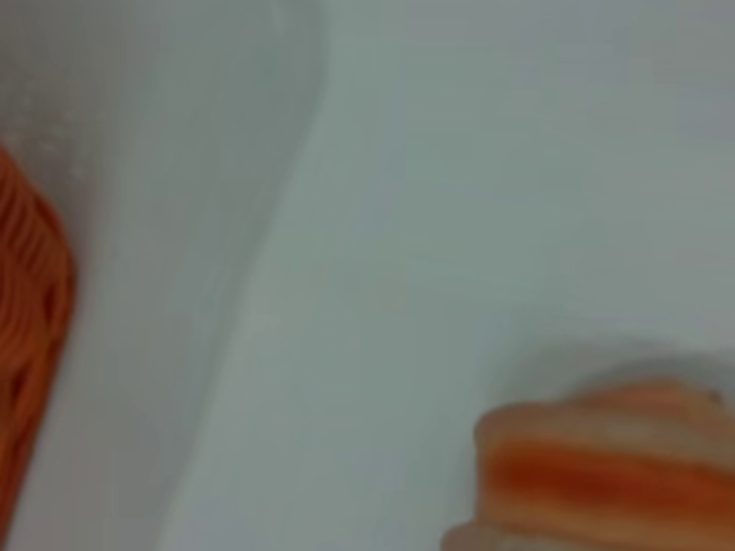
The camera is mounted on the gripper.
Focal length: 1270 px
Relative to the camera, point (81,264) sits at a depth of 12.4 inches.
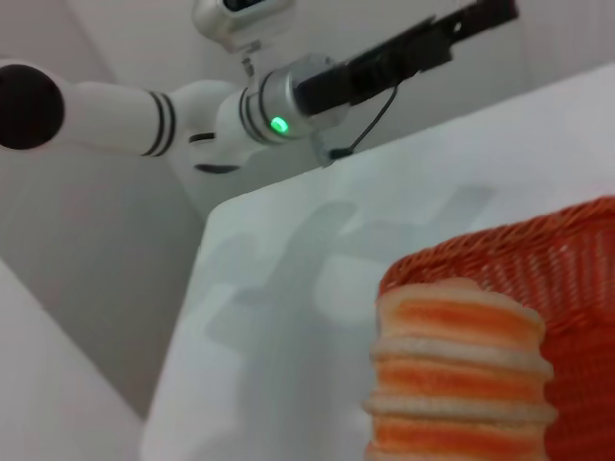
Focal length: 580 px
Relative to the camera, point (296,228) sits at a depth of 29.3 inches.
